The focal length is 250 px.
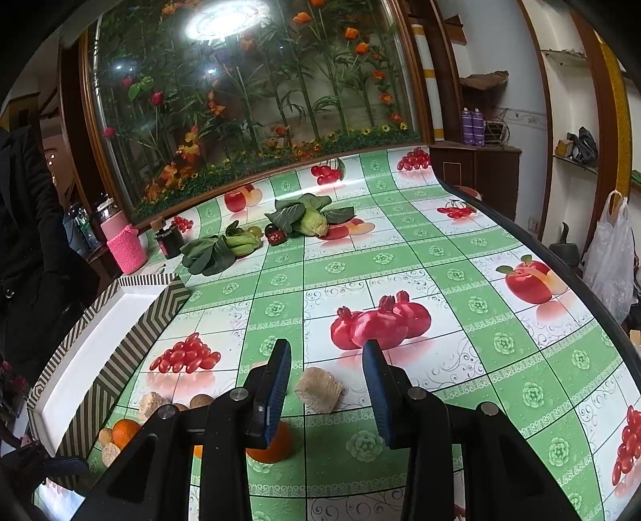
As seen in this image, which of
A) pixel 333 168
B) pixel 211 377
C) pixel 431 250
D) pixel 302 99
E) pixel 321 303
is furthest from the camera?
pixel 302 99

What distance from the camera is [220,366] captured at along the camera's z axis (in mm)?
204

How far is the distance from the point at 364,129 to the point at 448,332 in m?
1.266

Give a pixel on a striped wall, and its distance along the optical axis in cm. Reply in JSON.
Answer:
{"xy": [132, 337], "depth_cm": 21.4}

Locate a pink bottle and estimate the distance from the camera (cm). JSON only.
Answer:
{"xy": [126, 248], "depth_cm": 43.2}

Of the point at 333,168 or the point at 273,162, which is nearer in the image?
the point at 333,168

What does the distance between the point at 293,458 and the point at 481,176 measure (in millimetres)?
1461

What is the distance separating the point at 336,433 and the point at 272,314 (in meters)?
0.140

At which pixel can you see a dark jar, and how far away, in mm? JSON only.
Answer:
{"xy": [170, 240], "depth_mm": 438}

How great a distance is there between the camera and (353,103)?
1.032m

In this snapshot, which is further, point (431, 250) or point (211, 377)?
point (431, 250)

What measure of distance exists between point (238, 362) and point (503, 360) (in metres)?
0.222

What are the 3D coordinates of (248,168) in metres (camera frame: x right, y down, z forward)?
(-0.383, -0.601, 1.137)

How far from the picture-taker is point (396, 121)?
1.062 metres

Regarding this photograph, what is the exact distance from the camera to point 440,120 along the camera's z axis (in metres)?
1.099

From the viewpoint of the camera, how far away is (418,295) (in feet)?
0.740

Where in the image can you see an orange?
[276,445]

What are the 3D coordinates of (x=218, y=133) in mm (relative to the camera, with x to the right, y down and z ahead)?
(-524, -762, 992)

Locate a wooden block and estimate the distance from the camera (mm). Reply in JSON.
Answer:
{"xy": [319, 390], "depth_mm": 146}

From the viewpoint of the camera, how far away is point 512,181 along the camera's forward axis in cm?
106.0

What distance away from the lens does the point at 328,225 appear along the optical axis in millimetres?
361

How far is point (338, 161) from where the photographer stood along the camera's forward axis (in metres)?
0.464
